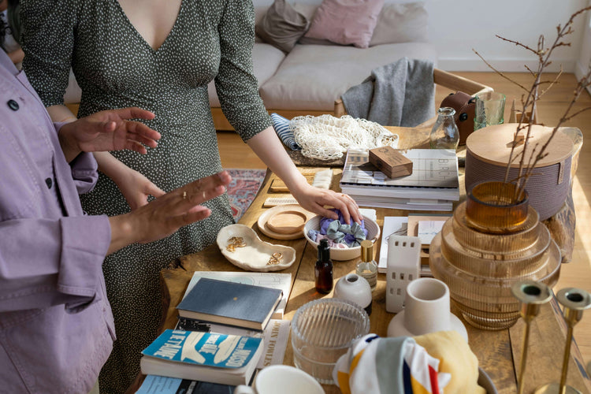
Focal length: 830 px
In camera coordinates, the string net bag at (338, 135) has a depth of 2.25 metres.
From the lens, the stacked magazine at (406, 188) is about 1.93 metres away.
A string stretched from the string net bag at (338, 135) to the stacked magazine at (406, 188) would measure 0.38 metres.
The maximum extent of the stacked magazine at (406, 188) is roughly 0.28 metres.
